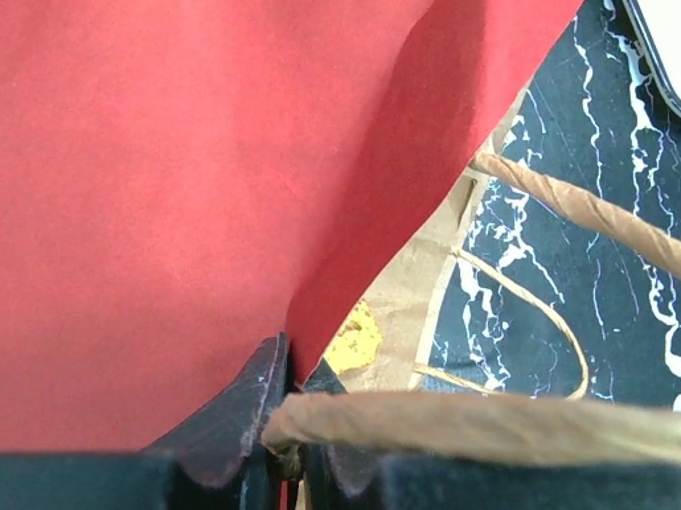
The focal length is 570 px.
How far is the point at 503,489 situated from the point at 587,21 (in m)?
0.422

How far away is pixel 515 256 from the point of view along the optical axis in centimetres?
37.4

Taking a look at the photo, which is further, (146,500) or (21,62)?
(21,62)

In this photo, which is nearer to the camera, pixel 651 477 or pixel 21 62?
pixel 651 477

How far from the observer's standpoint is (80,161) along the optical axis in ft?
0.796

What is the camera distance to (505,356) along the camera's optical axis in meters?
0.370

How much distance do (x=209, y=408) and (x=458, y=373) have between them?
0.289m

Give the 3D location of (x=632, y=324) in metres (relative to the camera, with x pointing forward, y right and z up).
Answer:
(0.391, 0.194, -0.047)

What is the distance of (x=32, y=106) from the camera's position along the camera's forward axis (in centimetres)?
24.1

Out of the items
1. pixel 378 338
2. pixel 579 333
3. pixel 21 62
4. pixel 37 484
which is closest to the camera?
pixel 37 484

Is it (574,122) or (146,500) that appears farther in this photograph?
(574,122)

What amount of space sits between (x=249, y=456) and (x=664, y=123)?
1.352 ft

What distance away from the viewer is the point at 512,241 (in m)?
0.374

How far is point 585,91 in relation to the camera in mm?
388

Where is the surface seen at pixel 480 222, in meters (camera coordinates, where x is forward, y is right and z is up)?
(0.370, 0.088, 0.020)

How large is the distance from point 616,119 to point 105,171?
325mm

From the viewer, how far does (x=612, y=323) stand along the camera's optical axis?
38.8 centimetres

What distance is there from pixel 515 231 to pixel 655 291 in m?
0.108

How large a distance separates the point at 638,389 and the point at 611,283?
0.074 metres

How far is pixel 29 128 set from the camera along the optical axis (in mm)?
241

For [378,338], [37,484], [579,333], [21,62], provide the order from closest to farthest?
[37,484], [21,62], [378,338], [579,333]

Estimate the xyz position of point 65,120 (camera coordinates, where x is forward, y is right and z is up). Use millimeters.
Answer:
(242, -119, 58)

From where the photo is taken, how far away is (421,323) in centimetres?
35.5
